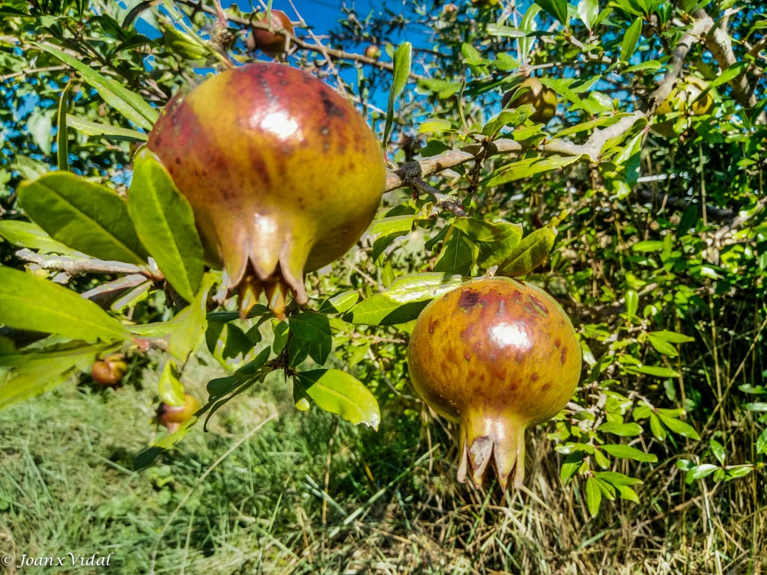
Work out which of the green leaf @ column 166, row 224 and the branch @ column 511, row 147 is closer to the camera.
The nearer one is the green leaf.
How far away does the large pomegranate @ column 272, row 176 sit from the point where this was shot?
Maybe 25.8 centimeters.
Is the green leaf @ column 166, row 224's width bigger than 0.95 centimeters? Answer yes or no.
Yes.
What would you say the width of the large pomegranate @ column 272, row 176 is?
8.8 centimeters or so.
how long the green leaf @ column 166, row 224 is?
5.3 centimeters, roughly.
